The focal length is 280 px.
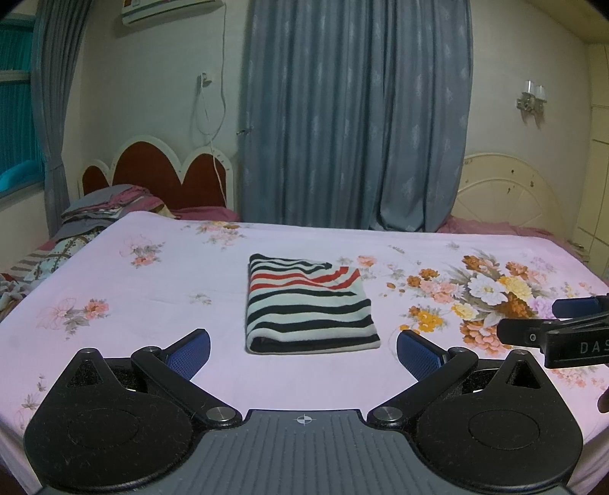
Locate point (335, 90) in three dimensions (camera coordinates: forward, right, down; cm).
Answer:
(159.5, 19.3, -110.0)

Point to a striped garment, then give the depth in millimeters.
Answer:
(310, 304), 483 millimeters

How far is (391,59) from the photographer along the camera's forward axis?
1.462 meters

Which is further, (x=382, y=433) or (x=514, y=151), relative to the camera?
(x=514, y=151)

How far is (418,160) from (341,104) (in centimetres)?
62.4

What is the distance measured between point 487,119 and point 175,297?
2281 mm

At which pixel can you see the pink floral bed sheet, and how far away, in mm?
[152,289], 549 mm

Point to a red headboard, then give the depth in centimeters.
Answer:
[159, 167], 178.7 centimeters

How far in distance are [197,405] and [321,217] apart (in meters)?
1.899

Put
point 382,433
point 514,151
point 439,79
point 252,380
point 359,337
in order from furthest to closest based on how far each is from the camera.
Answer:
point 514,151 → point 439,79 → point 359,337 → point 252,380 → point 382,433

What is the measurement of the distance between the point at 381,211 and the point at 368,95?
0.788 metres

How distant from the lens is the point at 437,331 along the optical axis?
19.08 inches

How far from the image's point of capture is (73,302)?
0.462 m

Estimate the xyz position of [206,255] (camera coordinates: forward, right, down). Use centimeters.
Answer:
(70.9, -25.4, -1.7)

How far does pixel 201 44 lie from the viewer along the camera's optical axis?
1.484m

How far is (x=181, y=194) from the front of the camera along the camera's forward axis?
1.856 m

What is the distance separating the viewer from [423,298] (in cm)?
58.9

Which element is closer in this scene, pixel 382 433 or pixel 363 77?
pixel 382 433

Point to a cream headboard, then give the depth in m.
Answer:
(506,190), 1.841 m

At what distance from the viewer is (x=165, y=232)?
80.6 centimetres

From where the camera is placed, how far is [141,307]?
492 millimetres
